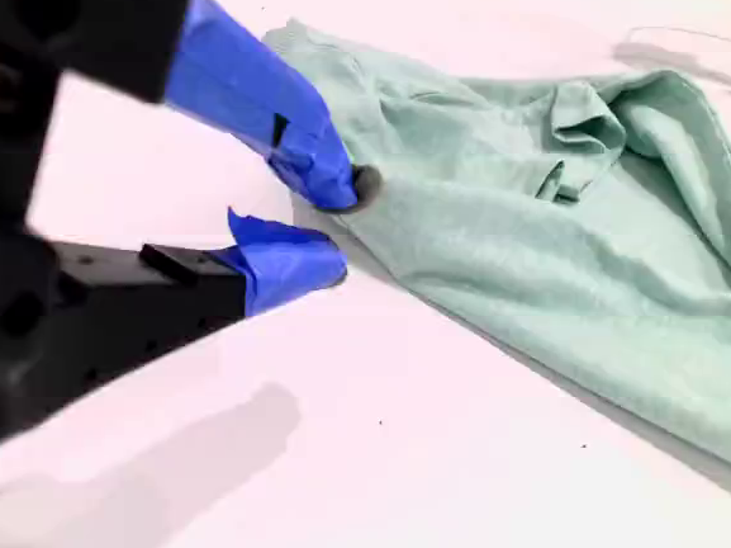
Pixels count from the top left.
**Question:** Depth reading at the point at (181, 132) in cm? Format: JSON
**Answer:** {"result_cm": 25.6}

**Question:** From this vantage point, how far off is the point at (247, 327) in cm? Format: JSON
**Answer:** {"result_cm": 16.6}

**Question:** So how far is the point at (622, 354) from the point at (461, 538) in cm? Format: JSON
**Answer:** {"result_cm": 7.1}

